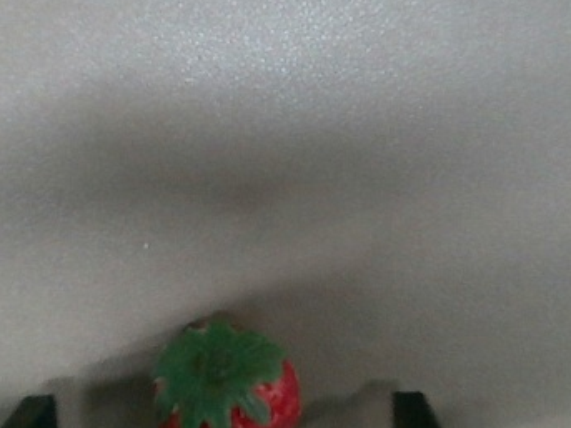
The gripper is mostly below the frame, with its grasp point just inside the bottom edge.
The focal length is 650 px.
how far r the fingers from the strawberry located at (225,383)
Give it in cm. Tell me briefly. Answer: 3.0cm.
